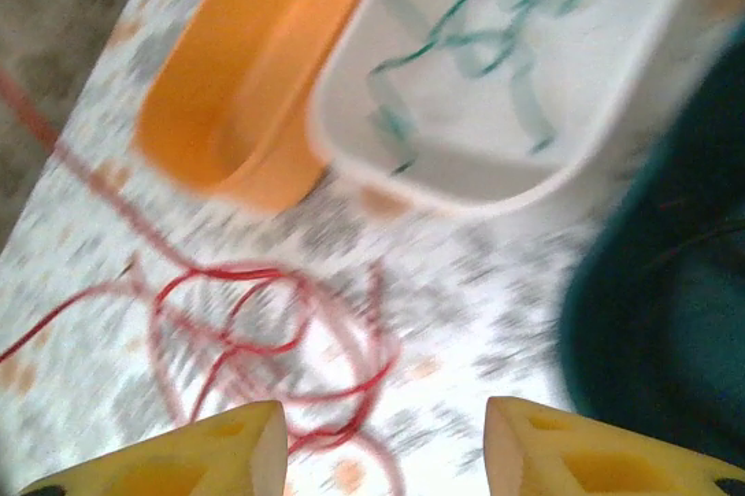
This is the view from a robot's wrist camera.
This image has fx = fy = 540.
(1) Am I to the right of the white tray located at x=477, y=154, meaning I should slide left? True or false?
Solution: False.
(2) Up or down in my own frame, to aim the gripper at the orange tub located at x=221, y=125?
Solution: You'd move down.
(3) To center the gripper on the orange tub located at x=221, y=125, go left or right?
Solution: The answer is left.
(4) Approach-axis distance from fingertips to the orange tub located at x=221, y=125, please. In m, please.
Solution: 0.366m.
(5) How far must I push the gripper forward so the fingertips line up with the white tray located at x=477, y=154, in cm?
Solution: Still 21.7cm.
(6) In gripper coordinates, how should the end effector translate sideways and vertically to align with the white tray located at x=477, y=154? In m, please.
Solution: It's 0.055m right and 0.021m down.
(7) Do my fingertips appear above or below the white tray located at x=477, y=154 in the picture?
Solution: In the picture, the fingertips are below the white tray located at x=477, y=154.
